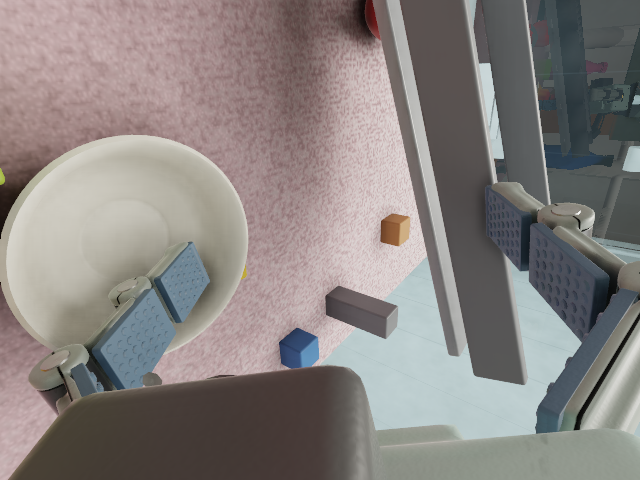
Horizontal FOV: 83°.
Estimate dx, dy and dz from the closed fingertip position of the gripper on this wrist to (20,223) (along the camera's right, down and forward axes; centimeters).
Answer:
(-11.0, -0.4, -4.9)

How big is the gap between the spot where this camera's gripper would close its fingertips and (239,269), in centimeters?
5.6

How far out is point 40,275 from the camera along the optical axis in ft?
0.485

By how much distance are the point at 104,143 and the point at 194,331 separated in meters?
0.095

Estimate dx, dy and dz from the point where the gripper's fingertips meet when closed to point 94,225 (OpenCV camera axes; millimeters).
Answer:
(-112, -6, -6)

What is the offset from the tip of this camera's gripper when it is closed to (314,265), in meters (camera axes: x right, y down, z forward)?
(-0.012, 0.025, 0.164)

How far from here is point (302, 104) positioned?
0.901ft

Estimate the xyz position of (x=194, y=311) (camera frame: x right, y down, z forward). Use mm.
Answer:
(-65, 37, 187)

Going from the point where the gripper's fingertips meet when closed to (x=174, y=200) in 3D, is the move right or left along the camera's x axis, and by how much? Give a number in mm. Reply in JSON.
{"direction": "left", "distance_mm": 83}

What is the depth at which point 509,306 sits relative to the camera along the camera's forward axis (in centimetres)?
18.3

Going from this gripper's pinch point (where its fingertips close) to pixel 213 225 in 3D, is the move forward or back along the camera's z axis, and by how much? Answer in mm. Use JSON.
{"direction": "forward", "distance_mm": 23}

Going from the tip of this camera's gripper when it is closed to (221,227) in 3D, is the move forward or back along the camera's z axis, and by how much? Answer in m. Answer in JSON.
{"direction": "forward", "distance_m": 0.021}

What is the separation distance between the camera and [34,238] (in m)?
0.144

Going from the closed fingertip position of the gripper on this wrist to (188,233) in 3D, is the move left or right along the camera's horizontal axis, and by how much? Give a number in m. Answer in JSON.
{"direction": "left", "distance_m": 0.079}

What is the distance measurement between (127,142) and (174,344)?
94 millimetres

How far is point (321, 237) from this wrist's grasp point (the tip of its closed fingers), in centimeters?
16.3

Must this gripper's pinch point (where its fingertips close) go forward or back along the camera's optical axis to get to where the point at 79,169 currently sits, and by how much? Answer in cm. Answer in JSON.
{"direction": "back", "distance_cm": 2.5}

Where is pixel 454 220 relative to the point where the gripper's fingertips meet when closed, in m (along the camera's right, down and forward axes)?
(0.062, -0.009, 0.013)

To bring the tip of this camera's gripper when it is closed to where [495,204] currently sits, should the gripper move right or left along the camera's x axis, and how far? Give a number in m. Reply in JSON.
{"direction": "right", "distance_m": 0.066}

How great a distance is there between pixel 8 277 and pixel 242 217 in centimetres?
9.4
